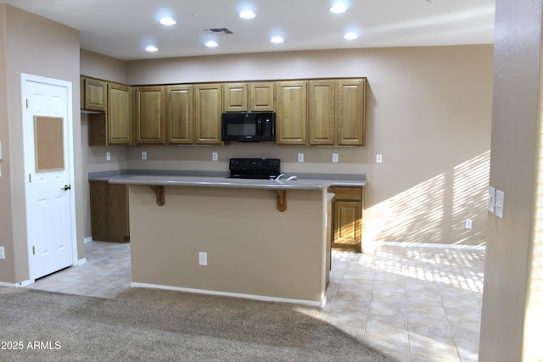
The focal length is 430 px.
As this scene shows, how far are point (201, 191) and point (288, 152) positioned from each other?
94.3 inches

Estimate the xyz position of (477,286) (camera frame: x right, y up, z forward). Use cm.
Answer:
(196, -100, 406)

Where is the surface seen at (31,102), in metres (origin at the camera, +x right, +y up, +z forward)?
(-2.31, 0.76, 4.11)

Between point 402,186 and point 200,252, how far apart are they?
303cm

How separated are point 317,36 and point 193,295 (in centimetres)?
322

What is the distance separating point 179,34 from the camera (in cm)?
490

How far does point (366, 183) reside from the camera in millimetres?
5602

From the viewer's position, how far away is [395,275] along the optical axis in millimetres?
4410

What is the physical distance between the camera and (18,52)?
13.0 ft

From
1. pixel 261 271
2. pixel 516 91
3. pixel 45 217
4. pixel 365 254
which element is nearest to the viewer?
pixel 516 91

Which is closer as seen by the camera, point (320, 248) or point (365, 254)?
point (320, 248)

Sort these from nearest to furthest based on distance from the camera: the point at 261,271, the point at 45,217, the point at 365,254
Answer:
the point at 261,271 < the point at 45,217 < the point at 365,254

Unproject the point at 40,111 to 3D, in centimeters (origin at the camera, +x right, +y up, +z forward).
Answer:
(-228, 68, 420)

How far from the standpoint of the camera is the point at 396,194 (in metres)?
5.65

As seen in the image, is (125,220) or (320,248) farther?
(125,220)

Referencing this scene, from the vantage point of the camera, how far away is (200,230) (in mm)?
3789

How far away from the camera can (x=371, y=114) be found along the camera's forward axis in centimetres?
563

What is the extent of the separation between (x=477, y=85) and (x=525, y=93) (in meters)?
4.19

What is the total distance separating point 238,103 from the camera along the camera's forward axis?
19.1 feet

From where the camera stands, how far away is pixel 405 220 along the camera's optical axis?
564cm

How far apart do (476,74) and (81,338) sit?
5155mm

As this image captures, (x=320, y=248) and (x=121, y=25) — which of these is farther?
(x=121, y=25)

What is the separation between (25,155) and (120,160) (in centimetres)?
249
